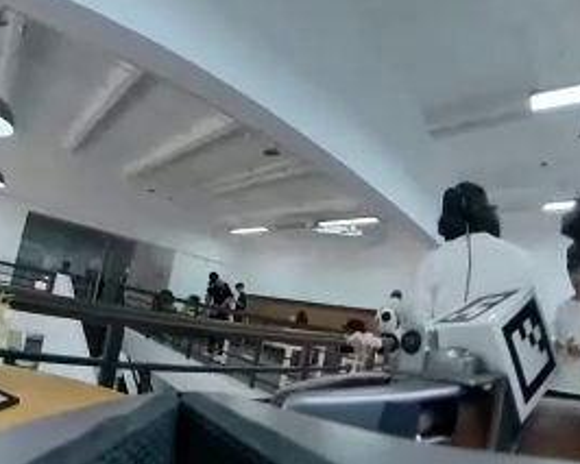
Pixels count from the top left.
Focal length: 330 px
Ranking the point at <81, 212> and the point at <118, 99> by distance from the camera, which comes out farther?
The point at <81, 212> is farther.
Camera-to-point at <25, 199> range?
4.04 meters, roughly.
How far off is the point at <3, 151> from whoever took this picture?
Depth: 3.77 meters.
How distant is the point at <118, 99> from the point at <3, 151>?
Approximately 2.40 meters.
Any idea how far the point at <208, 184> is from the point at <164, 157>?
The distance is about 0.91 meters.
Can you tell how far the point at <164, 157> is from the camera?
Somewhere near 4.65 meters.
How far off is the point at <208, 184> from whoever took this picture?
Its depth is about 5.32 meters.
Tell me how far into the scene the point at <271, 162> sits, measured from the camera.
Close to 4.84 meters.
